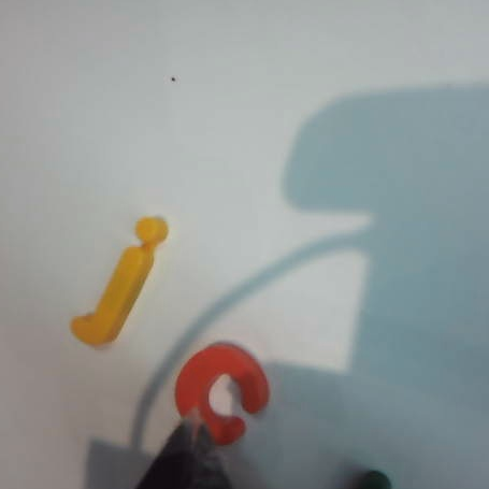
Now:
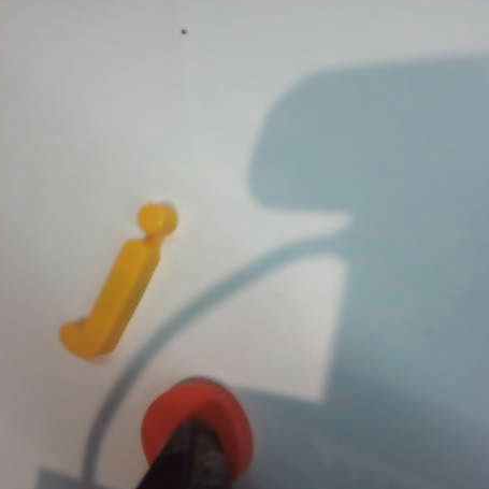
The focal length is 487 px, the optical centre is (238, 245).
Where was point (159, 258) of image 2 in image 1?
[153, 261]
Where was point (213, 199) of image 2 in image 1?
[196, 213]
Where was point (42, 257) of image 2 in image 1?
[56, 263]
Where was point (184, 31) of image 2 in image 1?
[173, 79]
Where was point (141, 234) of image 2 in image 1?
[138, 243]
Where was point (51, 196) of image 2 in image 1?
[63, 212]
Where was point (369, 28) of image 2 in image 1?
[314, 79]
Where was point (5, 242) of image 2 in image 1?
[24, 251]
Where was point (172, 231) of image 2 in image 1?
[163, 239]
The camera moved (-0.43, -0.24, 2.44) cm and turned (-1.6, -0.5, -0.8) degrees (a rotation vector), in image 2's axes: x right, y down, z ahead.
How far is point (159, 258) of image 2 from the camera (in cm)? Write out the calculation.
Match in image 1: (153, 261)
Lens distortion: small
Corrected for the turn = (153, 261) rotated by (1.6, 0.5, 0.8) degrees = (157, 246)
Parallax in y = 246 - 258 = -12 px
Pixels from centre = 246 - 245 = 1 px
Depth = (focal length · move down - pixels from centre · move ahead) / parallax = (487 · (-0.24) - 1 · 2.44) / (-12) = (-116.88 - 2.44) / (-12) = -119.32 / (-12) = 9.9 cm
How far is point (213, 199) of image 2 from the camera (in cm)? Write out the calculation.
Match in image 1: (196, 213)
Lens distortion: small
Corrected for the turn = (196, 213) rotated by (1.6, 0.5, 0.8) degrees = (201, 199)
Parallax in x = 201 - 213 = -12 px
Pixels from centre = 201 - 238 = -37 px
Depth = (focal length · move right - pixels from centre · move ahead) / parallax = (487 · (-0.43) - (-37) · 2.44) / (-12) = (-209.41 - (-90.28)) / (-12) = -119.13 / (-12) = 9.9 cm
